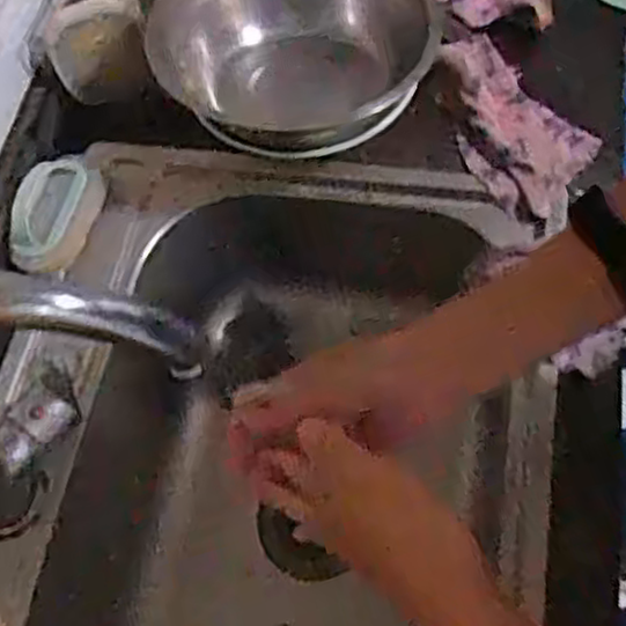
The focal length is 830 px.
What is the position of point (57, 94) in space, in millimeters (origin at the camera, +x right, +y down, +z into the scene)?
(-226, -195, 746)

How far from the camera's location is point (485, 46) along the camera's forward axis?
28.35 inches

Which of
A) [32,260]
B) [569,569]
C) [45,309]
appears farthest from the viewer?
[32,260]

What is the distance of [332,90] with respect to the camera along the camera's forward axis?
0.734 metres

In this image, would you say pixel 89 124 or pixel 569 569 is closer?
pixel 569 569

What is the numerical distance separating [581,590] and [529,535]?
0.158 feet

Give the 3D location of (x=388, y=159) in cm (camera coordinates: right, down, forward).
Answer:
(6.6, -13.5, 71.5)

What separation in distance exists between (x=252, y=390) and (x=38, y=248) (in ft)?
0.952

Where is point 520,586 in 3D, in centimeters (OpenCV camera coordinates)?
(14.2, 18.5, 57.5)

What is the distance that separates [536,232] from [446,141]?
0.373ft

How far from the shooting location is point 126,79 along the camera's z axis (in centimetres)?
75.4

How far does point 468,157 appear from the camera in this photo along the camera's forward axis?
0.700 meters

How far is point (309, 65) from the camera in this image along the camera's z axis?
72.7 centimetres

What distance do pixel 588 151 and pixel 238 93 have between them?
31.0cm

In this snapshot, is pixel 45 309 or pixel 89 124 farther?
pixel 89 124

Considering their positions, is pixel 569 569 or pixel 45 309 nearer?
pixel 45 309

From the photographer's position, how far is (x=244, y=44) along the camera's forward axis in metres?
0.721

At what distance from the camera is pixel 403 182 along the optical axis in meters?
0.710

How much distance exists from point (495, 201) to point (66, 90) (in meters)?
0.392

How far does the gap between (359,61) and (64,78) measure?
0.848ft

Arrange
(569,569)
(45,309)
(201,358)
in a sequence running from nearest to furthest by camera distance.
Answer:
1. (45,309)
2. (569,569)
3. (201,358)

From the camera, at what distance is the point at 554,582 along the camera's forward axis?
0.572 m

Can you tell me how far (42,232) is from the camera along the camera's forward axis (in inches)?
27.89
